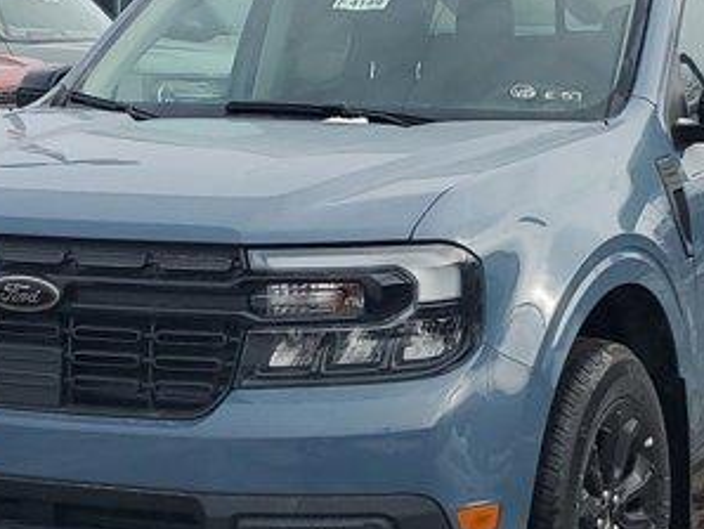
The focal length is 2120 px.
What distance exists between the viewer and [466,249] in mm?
4173

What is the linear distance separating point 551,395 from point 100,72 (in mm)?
1983

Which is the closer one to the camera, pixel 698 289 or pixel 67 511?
pixel 67 511

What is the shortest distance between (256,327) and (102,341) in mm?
318

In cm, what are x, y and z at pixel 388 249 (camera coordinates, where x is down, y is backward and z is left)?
(-3, -412, -7)

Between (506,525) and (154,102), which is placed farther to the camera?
(154,102)

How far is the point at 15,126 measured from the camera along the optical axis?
17.0 feet

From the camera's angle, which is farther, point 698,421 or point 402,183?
point 698,421

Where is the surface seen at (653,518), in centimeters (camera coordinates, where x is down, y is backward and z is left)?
(58, -487, -69)

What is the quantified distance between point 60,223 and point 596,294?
45.6 inches

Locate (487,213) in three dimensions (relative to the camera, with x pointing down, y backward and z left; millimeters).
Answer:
(-102, -4287, -274)

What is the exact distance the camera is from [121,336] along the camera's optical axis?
4165 millimetres

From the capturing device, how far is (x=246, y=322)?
4.10 meters

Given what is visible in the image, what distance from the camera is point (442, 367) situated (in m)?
4.11

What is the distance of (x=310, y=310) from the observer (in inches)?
161

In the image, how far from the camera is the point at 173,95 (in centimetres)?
555

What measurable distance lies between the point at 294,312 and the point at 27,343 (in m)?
0.56

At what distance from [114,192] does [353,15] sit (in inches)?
55.0

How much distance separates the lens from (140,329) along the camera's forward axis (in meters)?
4.15

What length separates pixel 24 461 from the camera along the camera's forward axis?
13.7ft

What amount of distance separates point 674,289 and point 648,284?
0.18 metres
